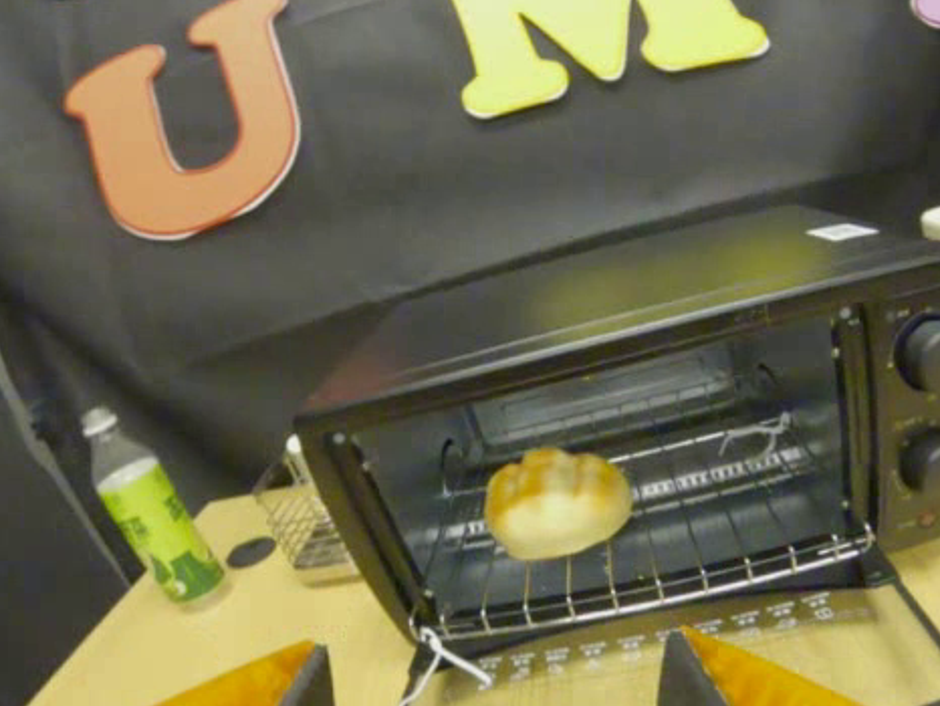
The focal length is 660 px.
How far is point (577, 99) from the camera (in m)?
0.603
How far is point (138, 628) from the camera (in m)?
0.497
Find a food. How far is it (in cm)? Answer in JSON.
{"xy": [557, 501], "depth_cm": 31.4}
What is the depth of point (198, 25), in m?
0.608
